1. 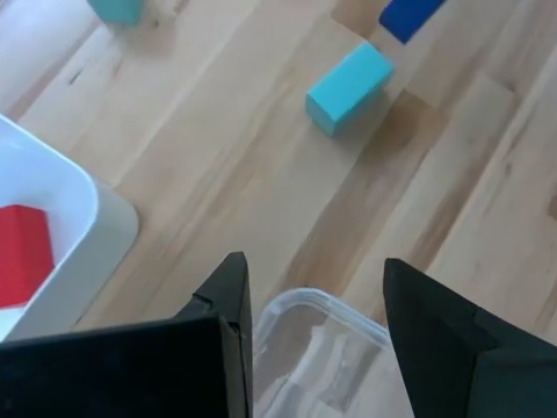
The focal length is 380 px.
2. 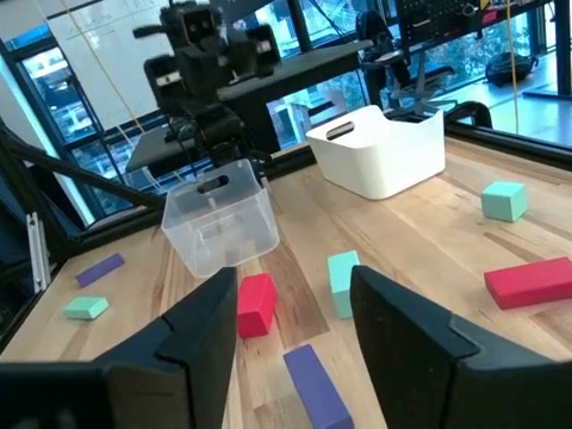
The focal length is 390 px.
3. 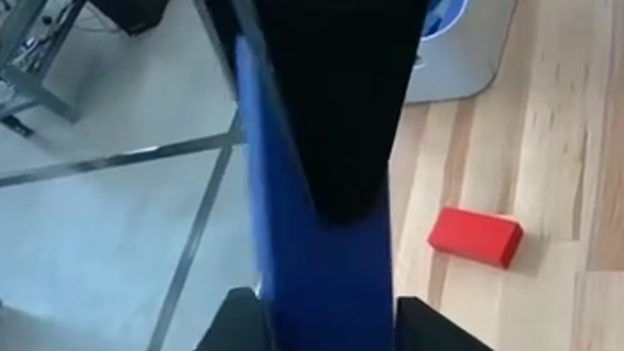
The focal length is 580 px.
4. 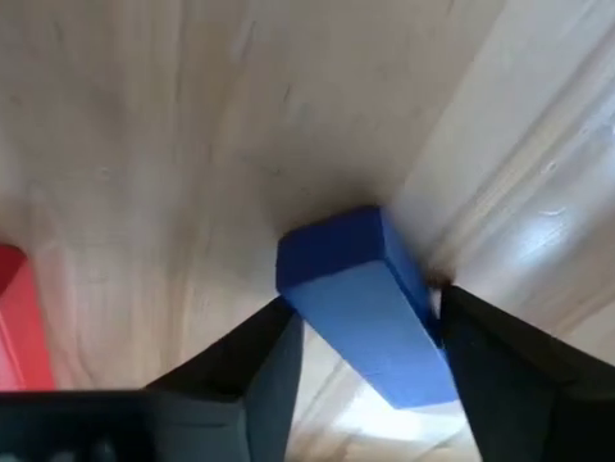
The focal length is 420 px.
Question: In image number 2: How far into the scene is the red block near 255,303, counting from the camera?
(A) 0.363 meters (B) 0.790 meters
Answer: A

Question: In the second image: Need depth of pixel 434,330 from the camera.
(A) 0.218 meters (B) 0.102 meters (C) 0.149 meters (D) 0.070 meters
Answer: D

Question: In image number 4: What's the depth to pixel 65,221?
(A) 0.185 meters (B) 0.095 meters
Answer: B

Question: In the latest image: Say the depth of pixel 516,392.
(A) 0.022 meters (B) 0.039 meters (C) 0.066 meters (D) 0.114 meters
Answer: C

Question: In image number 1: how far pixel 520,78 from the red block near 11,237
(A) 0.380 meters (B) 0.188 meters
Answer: A

